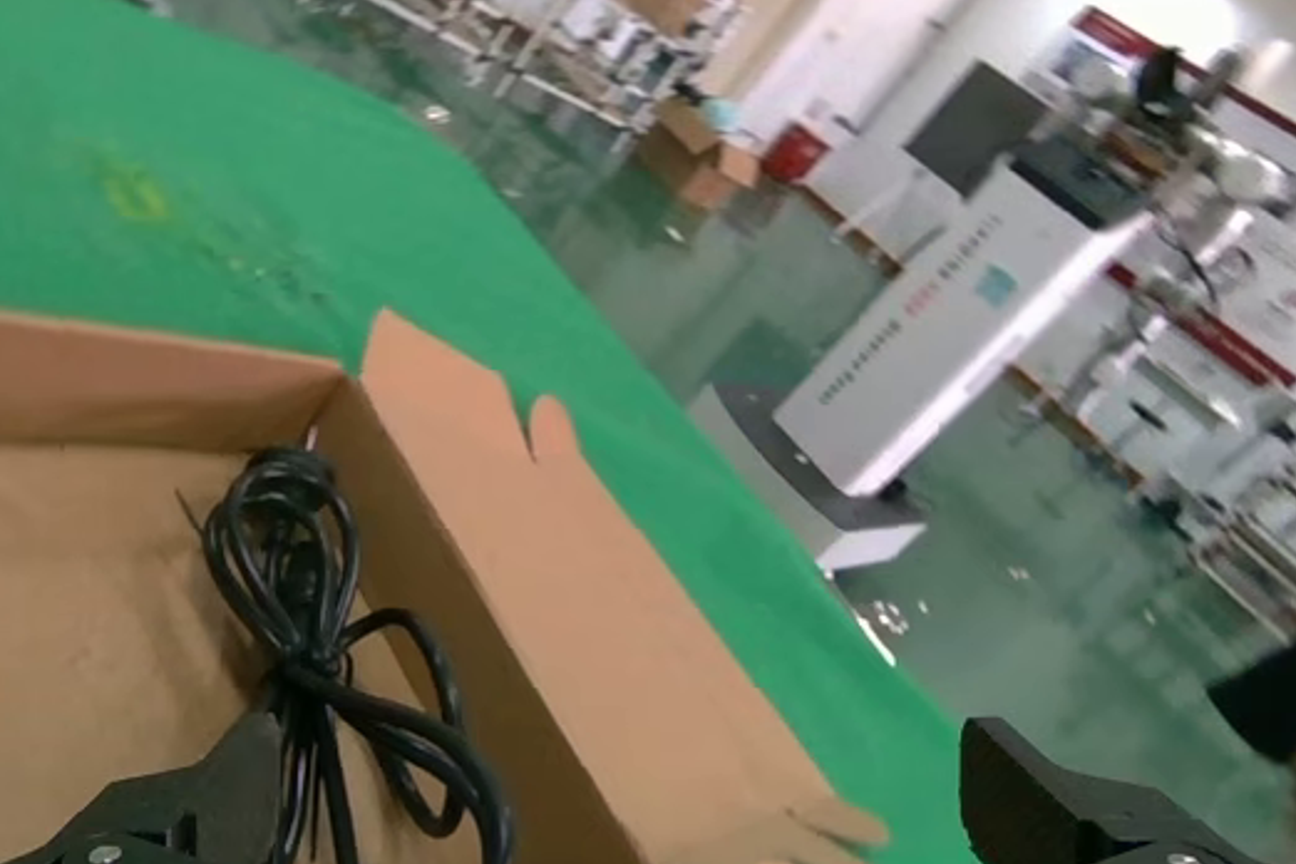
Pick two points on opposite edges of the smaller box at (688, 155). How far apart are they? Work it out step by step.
True span ≈ 59.5 cm
Edges: (653, 126), (734, 192)
Apparent span = sqrt((734 - 653)^2 + (192 - 126)^2) = 104 px
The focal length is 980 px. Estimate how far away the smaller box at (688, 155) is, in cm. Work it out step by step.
Distance = focal length * true span / apparent span = 980 * 59.5 / 104 = 560.7 cm
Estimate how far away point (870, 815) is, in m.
0.474
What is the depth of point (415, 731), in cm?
27.8
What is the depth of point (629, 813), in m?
0.327
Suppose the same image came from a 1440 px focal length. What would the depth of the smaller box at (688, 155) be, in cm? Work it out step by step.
Distance = focal length * true span / apparent span = 1440 * 59.5 / 104 = 823.8 cm
